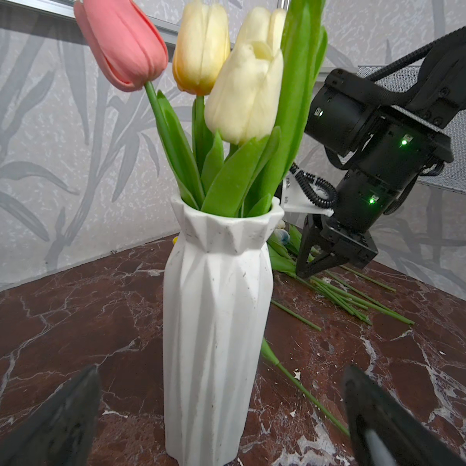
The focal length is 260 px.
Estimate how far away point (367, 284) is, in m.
0.537
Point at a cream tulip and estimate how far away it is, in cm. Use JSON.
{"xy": [243, 98], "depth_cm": 11.7}
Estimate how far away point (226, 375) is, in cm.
17.9
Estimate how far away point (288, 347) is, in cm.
37.9
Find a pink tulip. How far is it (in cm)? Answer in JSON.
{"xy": [124, 41], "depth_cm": 12.2}
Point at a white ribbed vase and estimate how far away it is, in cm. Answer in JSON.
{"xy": [218, 287], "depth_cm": 15.0}
